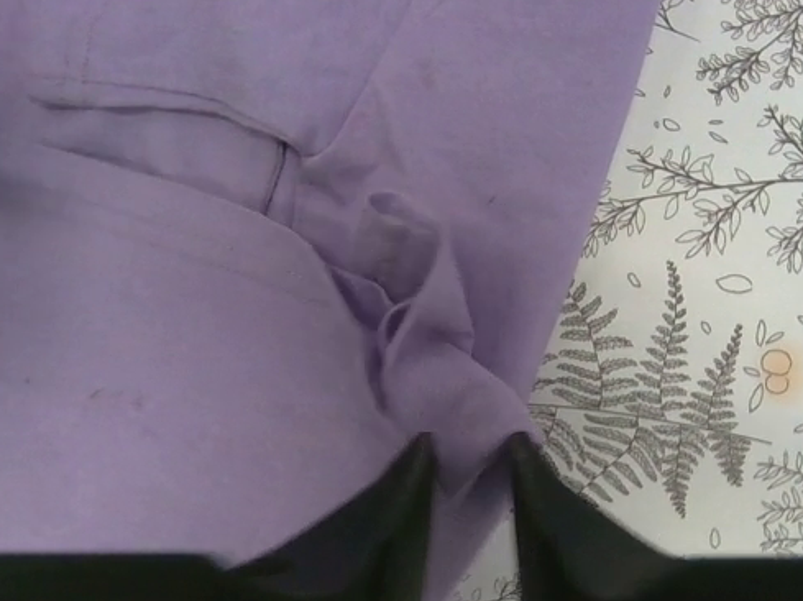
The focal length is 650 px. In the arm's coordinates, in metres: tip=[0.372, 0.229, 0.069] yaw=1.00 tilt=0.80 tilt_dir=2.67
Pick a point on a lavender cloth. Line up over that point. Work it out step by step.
Lavender cloth: at (189, 368)
Spot straight below the gripper: (476, 437)
Gap right in the picture ≈ -0.087 m
Gap up in the picture ≈ 0.015 m
Picture right, in the arm's axes = (cos(yaw), sin(yaw)) = (cos(1.00), sin(1.00)) = (0.540, 0.841)
Picture up, in the arm's axes = (-sin(yaw), cos(yaw)) = (-0.841, 0.540)
Move = gap right · picture right + gap up · picture up = -0.087 · (0.540, 0.841) + 0.015 · (-0.841, 0.540) = (-0.060, -0.065) m
Target = tip + move = (0.372, 0.229) + (-0.060, -0.065) = (0.312, 0.164) m
Length of the move = √((-0.060)² + (-0.065)²) = 0.088 m
Already lined up (within 0.02 m)? 0.088 ≥ 0.02, so no
